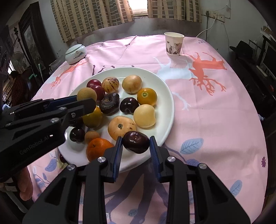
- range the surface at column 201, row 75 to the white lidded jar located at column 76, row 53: 58.2 cm.
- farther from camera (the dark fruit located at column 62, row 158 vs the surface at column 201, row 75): The surface at column 201, row 75.
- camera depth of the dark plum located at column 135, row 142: 10.7 cm.
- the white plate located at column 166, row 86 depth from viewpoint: 19.9 cm.
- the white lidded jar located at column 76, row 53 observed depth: 43.8 cm.
